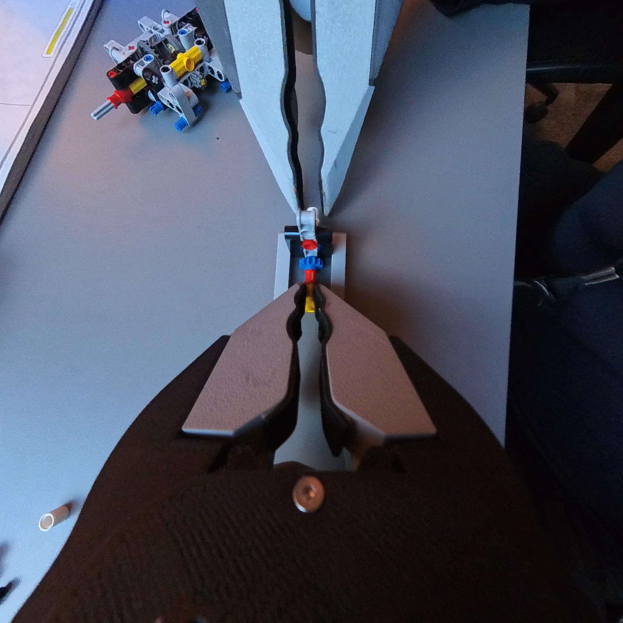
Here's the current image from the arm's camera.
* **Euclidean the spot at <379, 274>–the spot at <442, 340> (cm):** 5.2
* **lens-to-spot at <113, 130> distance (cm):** 19.4
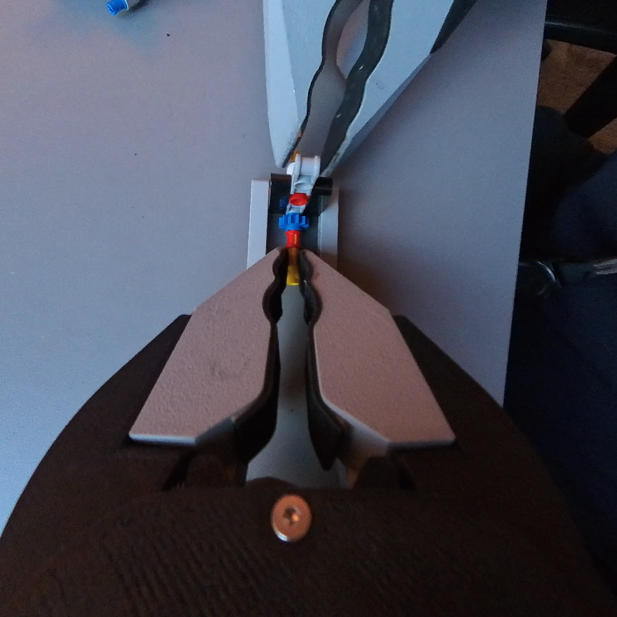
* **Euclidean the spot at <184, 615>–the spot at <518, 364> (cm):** 25.6
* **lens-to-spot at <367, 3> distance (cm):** 14.4
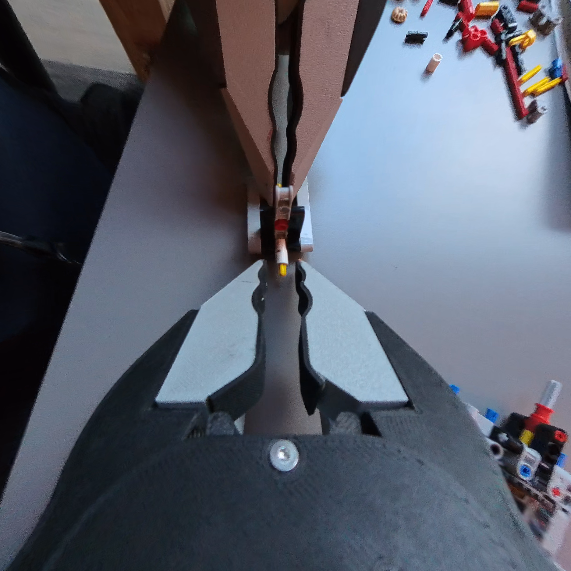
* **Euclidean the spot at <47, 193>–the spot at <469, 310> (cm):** 31.9
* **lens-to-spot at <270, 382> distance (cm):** 14.5
